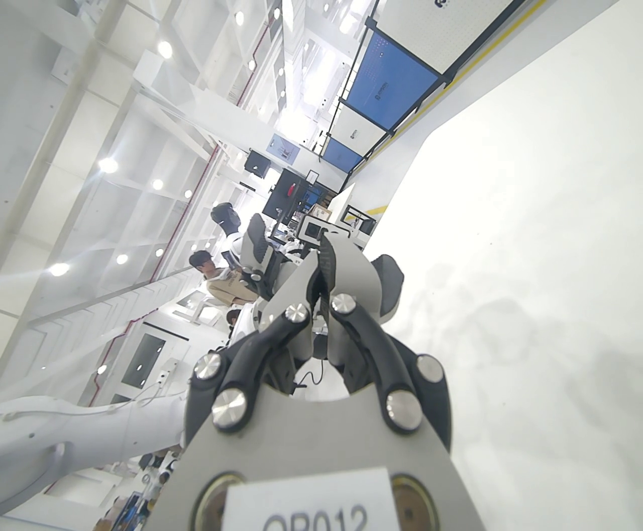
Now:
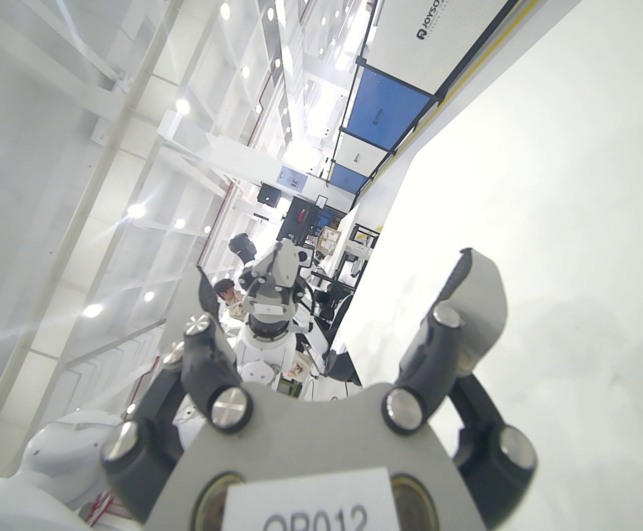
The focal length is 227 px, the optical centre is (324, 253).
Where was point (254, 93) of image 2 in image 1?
[248, 45]
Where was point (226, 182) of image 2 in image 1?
[211, 144]
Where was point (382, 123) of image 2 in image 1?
[384, 99]
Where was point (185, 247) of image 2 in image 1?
[162, 211]
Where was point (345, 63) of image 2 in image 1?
[350, 26]
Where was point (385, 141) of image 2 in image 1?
[385, 119]
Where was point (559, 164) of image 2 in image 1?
out of view
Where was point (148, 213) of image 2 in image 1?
[121, 169]
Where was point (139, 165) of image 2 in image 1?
[111, 112]
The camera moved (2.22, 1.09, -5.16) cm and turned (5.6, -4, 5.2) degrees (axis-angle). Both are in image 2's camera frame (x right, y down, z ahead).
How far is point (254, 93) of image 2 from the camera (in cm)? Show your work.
Same point in image 1: (248, 45)
Lens distortion: small
Without the rotation = (248, 45) rotated by (-5.6, 4, -5.2) degrees = (255, 92)
Parallax in x = 255 − 254 = 1 px, too small to triangulate
Depth ≈ 546.8 cm
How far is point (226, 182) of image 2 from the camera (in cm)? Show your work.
Same point in image 1: (211, 144)
Lens distortion: small
Without the rotation = (211, 144) rotated by (-5.6, 4, -5.2) degrees = (226, 182)
Parallax in x = 226 − 226 = 0 px, too small to triangulate
Depth ≈ 607.9 cm
